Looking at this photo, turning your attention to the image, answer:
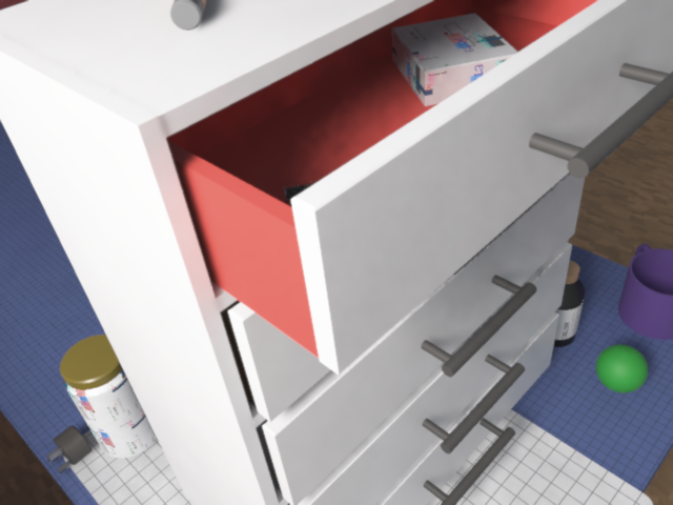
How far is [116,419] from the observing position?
709 mm

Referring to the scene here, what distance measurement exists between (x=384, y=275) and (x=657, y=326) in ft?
2.183

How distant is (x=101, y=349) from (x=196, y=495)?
7.38 inches

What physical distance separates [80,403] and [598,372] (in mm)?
593

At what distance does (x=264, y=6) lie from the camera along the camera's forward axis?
0.345 metres

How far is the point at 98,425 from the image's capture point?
28.06 inches

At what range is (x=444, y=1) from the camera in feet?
1.818

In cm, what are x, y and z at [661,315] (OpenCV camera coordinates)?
(40.5, 7.8, 79.4)

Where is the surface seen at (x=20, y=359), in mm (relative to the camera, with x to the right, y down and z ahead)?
(-448, 151, 904)

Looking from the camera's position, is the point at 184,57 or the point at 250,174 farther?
the point at 250,174

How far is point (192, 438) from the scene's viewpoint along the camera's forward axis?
1.669 ft

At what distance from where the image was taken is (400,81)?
48.7 cm

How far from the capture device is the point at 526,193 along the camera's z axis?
0.345 metres

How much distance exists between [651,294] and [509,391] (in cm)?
23.1

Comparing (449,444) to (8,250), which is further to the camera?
(8,250)

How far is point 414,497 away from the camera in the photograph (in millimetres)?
632

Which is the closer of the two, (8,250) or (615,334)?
(615,334)

